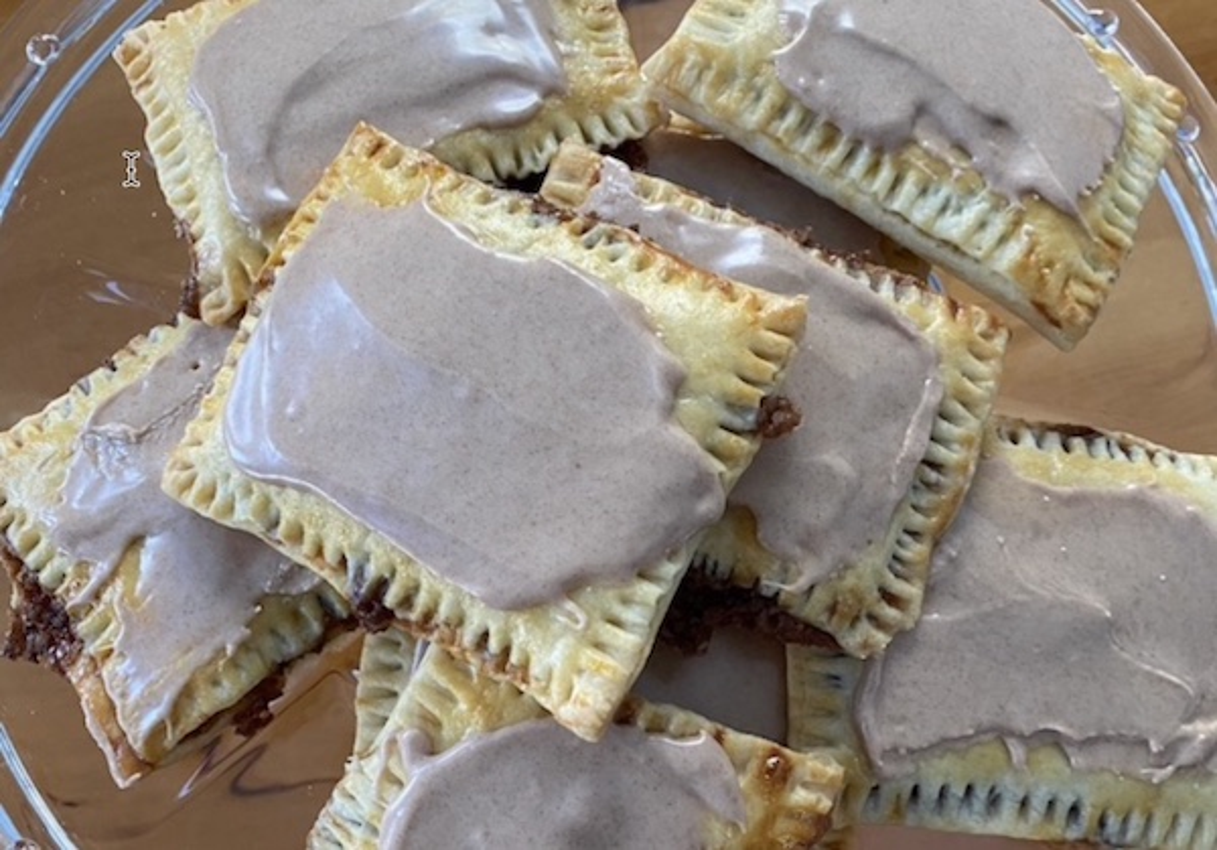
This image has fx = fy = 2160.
**Please tell me the depth of the rectangular pastry @ (487, 420) as seen from the camera. [inches]**
16.1in

**What's the rectangular pastry @ (487, 420)'s width? [inches]**
3.3in

